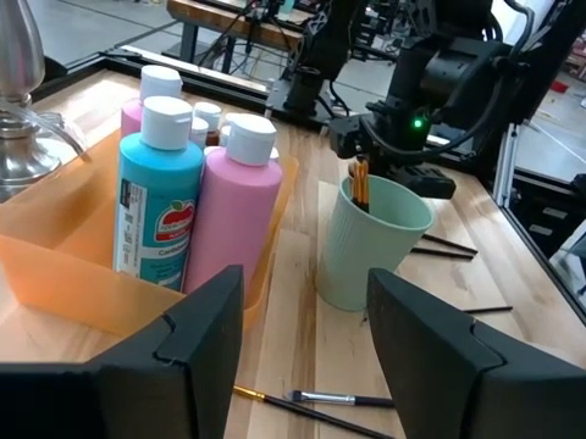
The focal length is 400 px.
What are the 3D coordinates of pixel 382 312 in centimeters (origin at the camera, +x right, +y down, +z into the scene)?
(2.1, 2.2, 9.5)

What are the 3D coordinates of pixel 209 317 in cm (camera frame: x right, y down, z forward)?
(-1.6, 1.9, 7.4)

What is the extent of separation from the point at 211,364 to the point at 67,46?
11.733 ft

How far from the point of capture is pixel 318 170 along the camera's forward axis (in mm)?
605

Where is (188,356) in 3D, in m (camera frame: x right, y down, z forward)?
(-0.016, 0.021, 0.060)

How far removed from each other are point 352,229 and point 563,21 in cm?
58.4

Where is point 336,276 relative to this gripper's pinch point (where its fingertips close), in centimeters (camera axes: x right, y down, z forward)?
(3.4, 3.0, 24.3)

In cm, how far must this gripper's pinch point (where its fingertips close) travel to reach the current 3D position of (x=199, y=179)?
14.9

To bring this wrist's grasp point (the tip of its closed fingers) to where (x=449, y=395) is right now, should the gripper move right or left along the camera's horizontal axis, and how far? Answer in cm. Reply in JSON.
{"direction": "right", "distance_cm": 2.3}

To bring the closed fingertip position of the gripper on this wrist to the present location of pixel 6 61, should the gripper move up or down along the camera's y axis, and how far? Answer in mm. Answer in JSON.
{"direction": "up", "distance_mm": 136}

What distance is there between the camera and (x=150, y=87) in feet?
0.84

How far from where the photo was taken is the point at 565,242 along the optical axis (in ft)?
2.74

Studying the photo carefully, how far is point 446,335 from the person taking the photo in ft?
0.23

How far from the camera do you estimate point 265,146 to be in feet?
0.75

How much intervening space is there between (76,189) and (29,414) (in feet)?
1.14

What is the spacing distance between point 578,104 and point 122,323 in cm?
535.6

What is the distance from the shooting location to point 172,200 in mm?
229

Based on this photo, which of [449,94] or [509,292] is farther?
[509,292]

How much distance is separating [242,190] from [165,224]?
53 mm

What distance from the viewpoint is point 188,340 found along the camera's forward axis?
0.213 feet

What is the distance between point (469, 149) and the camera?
811 mm

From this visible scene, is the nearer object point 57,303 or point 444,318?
point 444,318

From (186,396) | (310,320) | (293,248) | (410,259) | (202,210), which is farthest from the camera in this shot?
(410,259)

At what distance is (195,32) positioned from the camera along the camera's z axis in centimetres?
164.9

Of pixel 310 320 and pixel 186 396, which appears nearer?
pixel 186 396

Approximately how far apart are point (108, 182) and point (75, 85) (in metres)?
0.33

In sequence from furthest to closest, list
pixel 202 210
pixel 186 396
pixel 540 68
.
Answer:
1. pixel 540 68
2. pixel 202 210
3. pixel 186 396
